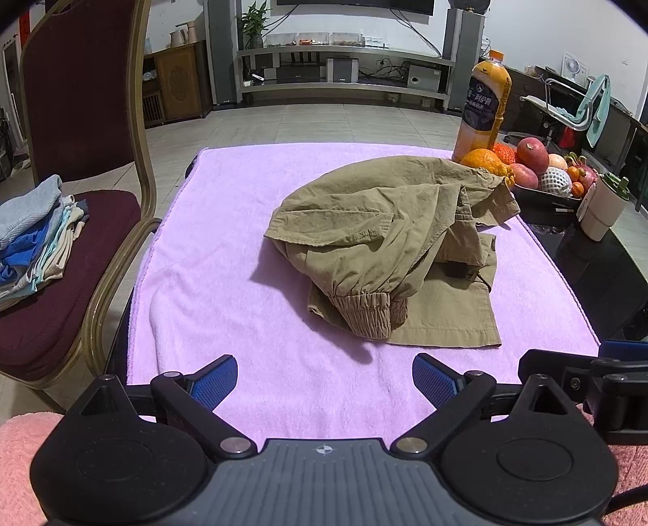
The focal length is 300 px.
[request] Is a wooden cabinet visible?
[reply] yep
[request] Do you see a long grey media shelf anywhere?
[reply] yep
